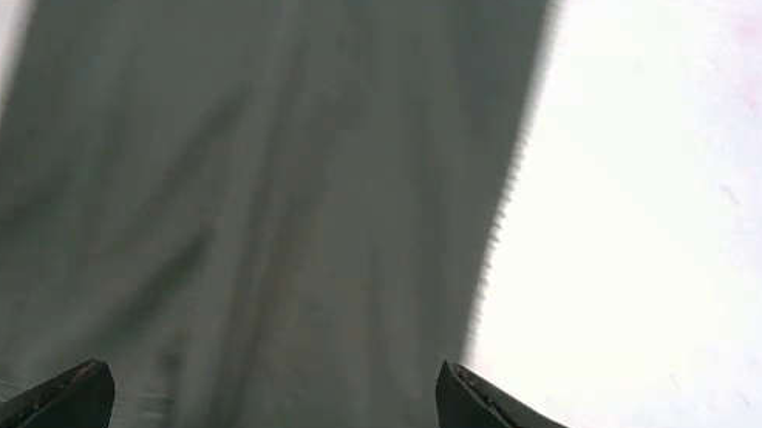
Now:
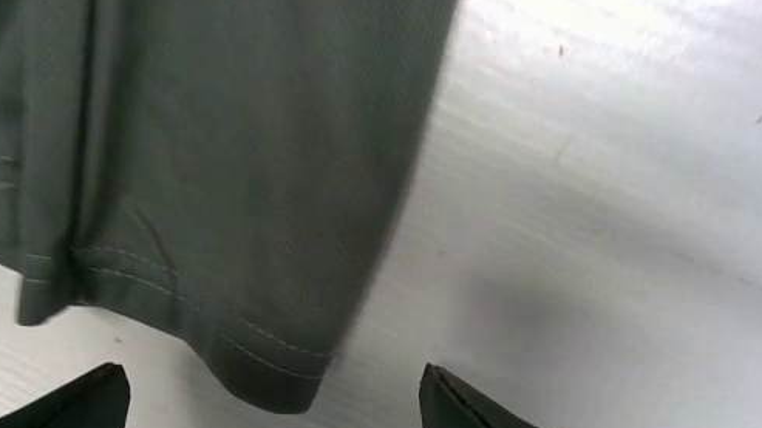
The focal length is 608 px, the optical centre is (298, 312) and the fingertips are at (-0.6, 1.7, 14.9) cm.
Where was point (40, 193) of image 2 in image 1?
[186, 419]
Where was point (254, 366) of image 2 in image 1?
out of view
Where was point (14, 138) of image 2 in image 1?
[170, 383]
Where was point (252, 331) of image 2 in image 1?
out of view
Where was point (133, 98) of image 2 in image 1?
[257, 362]
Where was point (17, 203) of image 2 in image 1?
out of view
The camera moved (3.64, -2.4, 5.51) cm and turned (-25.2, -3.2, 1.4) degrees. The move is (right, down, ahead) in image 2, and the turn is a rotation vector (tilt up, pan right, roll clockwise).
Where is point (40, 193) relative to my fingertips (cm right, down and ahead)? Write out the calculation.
In image 1: (186, 419)
Lens distortion: small
Corrected for the turn = (186, 419) rotated by (25.2, 3.2, -1.4) degrees = (219, 149)
Disparity in x = 219 − 40 = 179 px
Pixels from centre = 219 − 298 = -79 px
Depth = (focal length × move right − pixels from centre × move ahead) / disparity = (608 × 3.64 − (-79) × 5.51) / 179 = (2213.12 − (-435.29)) / 179 = 2648.41 / 179 = 14.8 cm
Right of the camera = (x − centre x) × depth / focal length = (40 − 298) × 14.8 / 608 = -6.3 cm
Down from the camera = (y − centre y) × depth / focal length = (193 − 312) × 14.8 / 608 = -2.9 cm
Offset = (right, down, depth) − fingertips = (-6.3, -2.9, 14.8) − (-0.6, 1.7, 14.9) = (-5.7, -4.6, -0.1) cm
Between the fingers? no
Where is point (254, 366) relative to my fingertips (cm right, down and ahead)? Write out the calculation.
In image 1: out of view, so can't triangulate
Estimated depth ≈ 15.2 cm
Right of the camera = (x − centre x) × depth / focal length = (254 − 298) × 15.2 / 608 = -1.1 cm
Down from the camera = (y − centre y) × depth / focal length = (366 − 312) × 15.2 / 608 = 1.3 cm
Offset = (right, down, depth) − fingertips = (-1.1, 1.3, 15.2) − (-0.6, 1.7, 14.9) = (-0.5, -0.4, 0.3) cm
Between the fingers? yes
